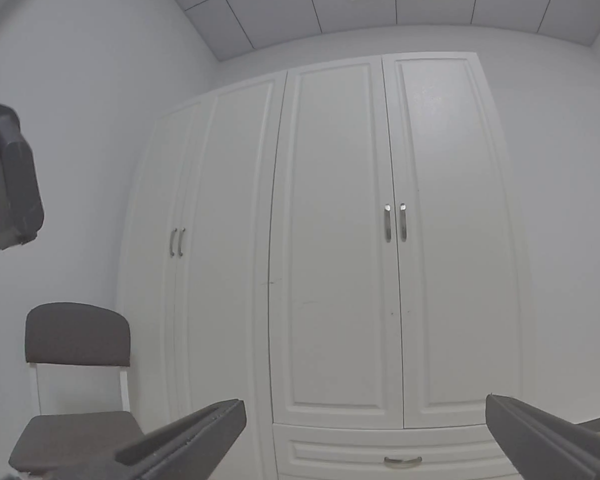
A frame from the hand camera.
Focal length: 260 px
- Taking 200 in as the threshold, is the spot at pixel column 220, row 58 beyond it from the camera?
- no
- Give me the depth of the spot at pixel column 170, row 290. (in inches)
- ~37.6 in
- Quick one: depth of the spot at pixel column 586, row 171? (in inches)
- ~36.7 in
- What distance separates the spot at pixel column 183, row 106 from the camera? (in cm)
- ~122.9 cm
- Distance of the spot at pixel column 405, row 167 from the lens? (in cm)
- ~75.8 cm
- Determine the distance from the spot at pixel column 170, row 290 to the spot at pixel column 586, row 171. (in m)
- ~2.241 m
